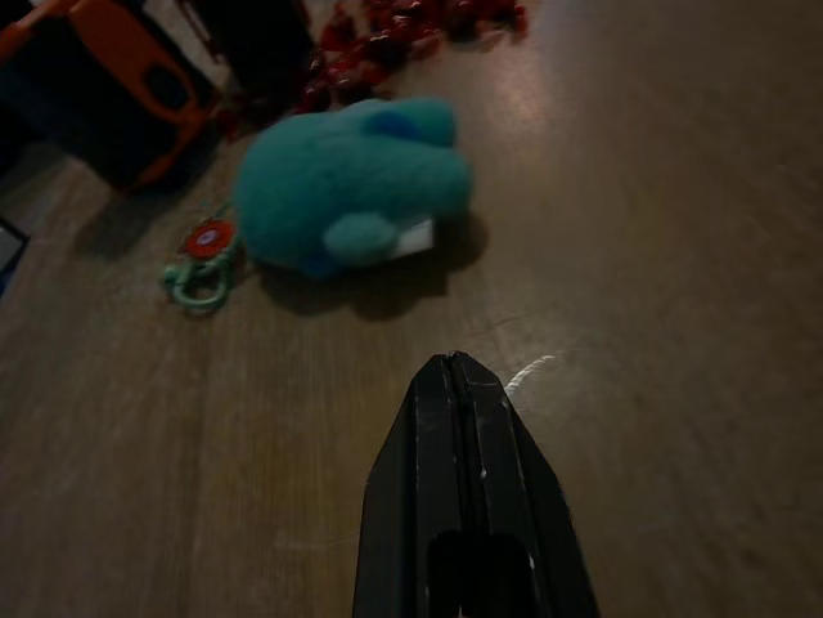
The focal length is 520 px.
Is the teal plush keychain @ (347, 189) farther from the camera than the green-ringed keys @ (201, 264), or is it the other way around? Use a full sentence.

Of the pair the teal plush keychain @ (347, 189) and the green-ringed keys @ (201, 264), the one farther out is the green-ringed keys.

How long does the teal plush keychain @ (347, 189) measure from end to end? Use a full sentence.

The longest side of the teal plush keychain @ (347, 189) is approximately 89 mm.

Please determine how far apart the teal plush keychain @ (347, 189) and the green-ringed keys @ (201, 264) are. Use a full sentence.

The distance separating the teal plush keychain @ (347, 189) and the green-ringed keys @ (201, 264) is roughly 91 mm.

